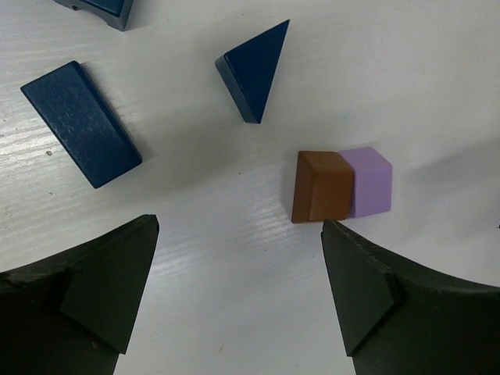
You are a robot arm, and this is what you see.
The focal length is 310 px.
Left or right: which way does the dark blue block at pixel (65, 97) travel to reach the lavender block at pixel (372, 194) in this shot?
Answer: right
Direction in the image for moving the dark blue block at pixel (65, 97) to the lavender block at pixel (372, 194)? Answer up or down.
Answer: down
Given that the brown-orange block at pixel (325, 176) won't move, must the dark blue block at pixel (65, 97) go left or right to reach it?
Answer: right
